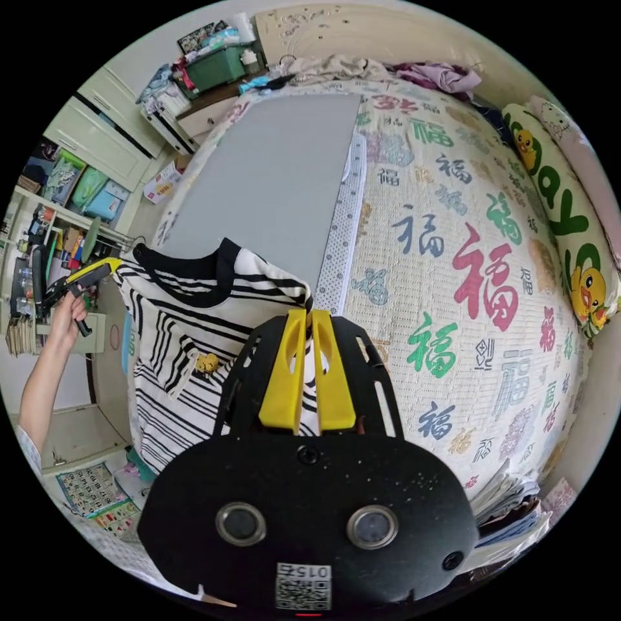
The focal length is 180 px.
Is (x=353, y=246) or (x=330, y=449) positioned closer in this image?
(x=330, y=449)

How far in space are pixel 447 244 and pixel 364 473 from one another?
0.404m

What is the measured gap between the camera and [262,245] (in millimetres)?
339

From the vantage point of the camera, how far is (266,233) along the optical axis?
34.0cm

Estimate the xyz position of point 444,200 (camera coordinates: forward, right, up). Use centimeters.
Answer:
(29.8, 29.7, 25.8)

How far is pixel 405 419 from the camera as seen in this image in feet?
0.914

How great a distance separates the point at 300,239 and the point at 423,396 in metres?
0.371

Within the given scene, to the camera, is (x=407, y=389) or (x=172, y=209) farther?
(x=172, y=209)

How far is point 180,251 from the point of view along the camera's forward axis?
0.372m

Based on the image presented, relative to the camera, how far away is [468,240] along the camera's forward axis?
11.13 inches

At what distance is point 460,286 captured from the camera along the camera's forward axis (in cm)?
28.0

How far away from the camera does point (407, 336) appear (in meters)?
0.292

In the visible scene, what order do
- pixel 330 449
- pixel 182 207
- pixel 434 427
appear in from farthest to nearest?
pixel 182 207 → pixel 434 427 → pixel 330 449

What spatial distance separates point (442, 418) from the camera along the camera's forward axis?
264mm

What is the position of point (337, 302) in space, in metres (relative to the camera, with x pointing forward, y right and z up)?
(0.313, 0.045, 0.022)

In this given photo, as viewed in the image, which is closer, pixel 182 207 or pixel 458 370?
pixel 458 370

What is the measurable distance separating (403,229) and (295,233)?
0.213 meters

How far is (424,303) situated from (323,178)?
0.331m

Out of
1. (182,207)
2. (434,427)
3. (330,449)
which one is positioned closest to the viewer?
(330,449)

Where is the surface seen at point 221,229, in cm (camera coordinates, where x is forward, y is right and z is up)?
(35.8, -20.6, 19.4)

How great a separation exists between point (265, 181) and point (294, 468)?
0.488 metres

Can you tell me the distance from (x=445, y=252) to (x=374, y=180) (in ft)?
0.709

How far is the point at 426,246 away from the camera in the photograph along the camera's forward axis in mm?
298
